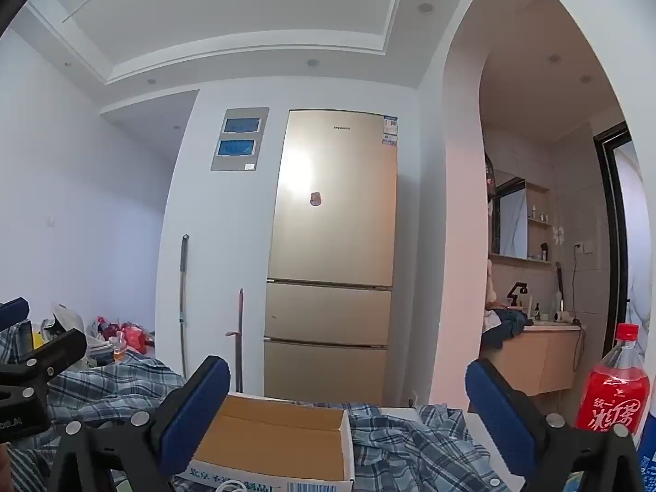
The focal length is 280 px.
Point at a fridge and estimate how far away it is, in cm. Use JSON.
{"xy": [332, 247], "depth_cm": 116.2}
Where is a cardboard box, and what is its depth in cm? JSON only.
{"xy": [286, 449], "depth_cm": 33.2}
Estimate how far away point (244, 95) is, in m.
1.679
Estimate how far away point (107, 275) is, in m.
2.288
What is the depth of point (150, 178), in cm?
280.8
